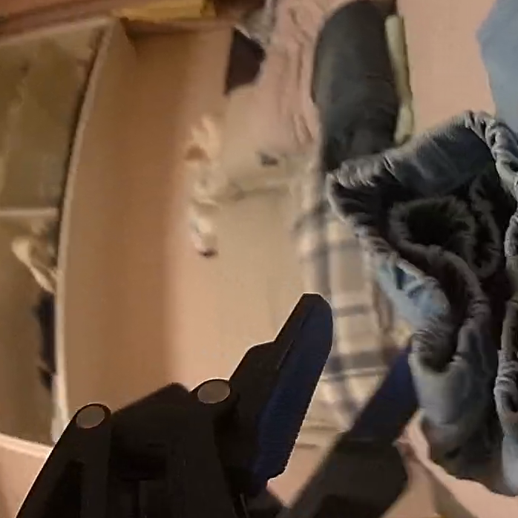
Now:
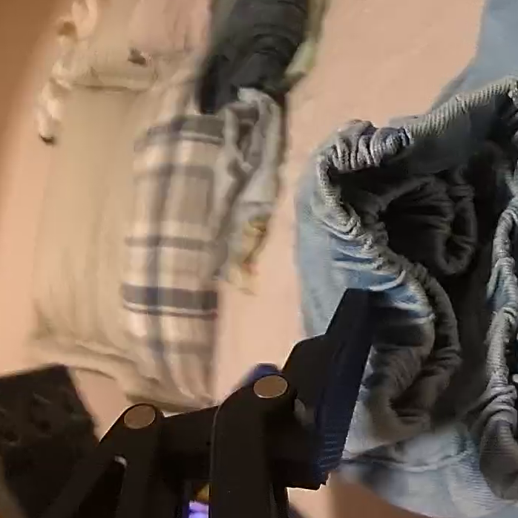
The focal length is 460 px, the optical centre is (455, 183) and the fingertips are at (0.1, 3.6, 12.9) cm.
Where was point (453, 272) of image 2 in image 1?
[487, 275]
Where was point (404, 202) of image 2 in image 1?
[436, 223]
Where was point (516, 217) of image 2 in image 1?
out of view
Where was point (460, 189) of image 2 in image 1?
[477, 205]
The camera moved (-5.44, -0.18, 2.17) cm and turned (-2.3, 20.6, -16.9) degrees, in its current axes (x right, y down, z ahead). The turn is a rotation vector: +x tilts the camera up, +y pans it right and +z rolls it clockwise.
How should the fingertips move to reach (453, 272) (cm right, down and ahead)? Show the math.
Same point in image 1: (487, 275)
Lens distortion: small
Without the rotation = (487, 275) rotated by (2.3, -20.6, 16.9) degrees = (293, 241)
Shift in x = 293 - 453 = -160 px
Pixels from centre = 293 - 455 = -162 px
Depth = (focal length × move right - pixels from centre × move ahead) / shift = (460 × (-5.44) - (-162) × 2.17) / (-160) = (-2502.4 - (-351.54)) / (-160) = -2150.86 / (-160) = 13.4 cm
Right of the camera = (x - centre x) × depth / focal length = (453 - 455) × 13.4 / 460 = -0.1 cm
Down from the camera = (y - centre y) × depth / focal length = (272 - 183) × 13.4 / 460 = 2.6 cm
From the fingertips = (right, down, depth) - fingertips = (-0.1, 2.6, 13.4) - (0.1, 3.6, 12.9) = (-0.2, -1.0, 0.5) cm
Is that point where the fingertips would close? maybe
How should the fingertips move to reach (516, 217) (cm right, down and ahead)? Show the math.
Same point in image 1: out of view, so can't triangulate
Estimated depth ≈ 12.1 cm
Right of the camera = (x - centre x) × depth / focal length = (516 - 455) × 12.1 / 460 = 1.6 cm
Down from the camera = (y - centre y) × depth / focal length = (217 - 183) × 12.1 / 460 = 0.9 cm
From the fingertips = (right, down, depth) - fingertips = (1.6, 0.9, 12.1) - (0.1, 3.6, 12.9) = (1.5, -2.7, -0.8) cm
Is that point where the fingertips would close? no
